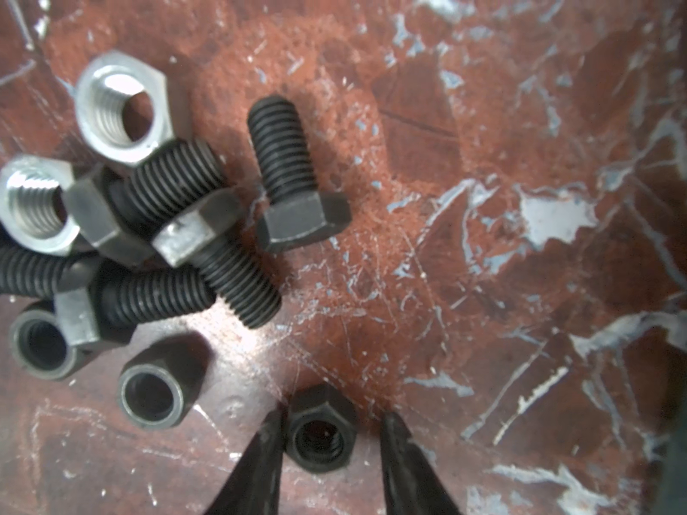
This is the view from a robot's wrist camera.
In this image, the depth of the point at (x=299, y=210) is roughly 6.4 centimetres.
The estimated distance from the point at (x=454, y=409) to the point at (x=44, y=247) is 12.9 centimetres.
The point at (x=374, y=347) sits 9.3 centimetres from the camera.
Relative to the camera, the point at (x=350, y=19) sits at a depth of 7.7 centimetres.
